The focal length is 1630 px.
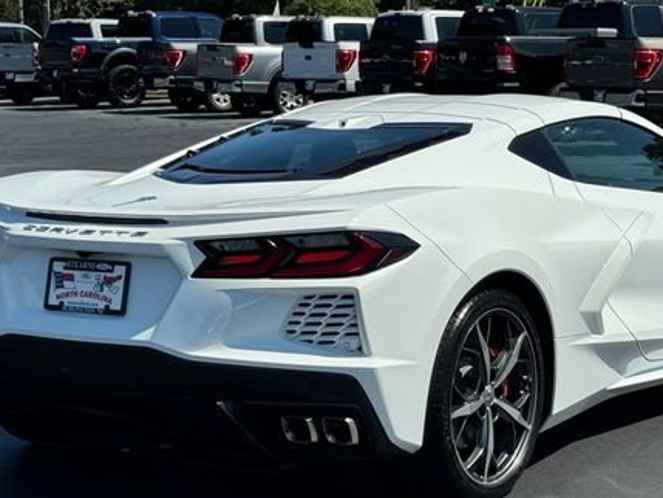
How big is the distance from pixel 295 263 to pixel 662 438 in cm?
225

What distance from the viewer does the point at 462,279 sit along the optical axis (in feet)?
17.8

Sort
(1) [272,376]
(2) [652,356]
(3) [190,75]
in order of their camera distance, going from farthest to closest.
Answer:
(3) [190,75], (2) [652,356], (1) [272,376]

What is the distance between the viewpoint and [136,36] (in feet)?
117

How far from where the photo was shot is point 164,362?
5.20m

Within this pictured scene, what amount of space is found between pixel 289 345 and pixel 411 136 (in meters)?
1.46

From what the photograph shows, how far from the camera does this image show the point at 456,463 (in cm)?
550

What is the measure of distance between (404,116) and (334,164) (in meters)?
0.68

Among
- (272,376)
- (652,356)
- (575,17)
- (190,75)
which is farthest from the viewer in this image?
(190,75)

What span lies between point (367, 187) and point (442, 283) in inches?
20.7

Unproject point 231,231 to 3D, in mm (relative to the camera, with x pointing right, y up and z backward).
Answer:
(-321, 57, -5236)

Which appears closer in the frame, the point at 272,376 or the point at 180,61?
the point at 272,376

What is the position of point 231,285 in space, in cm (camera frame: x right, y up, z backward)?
(-32, -12, -519)

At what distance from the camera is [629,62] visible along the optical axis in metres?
21.7

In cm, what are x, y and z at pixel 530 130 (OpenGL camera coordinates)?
(78, 46, -639)

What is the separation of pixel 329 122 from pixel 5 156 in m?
17.2

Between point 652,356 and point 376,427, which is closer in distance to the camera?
point 376,427

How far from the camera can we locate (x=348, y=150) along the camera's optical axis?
624cm

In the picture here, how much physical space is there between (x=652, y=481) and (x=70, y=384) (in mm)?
2204

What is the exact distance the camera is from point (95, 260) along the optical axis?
542 centimetres

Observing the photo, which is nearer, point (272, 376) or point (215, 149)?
point (272, 376)

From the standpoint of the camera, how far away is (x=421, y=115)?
662cm

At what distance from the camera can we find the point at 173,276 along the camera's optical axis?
17.3ft
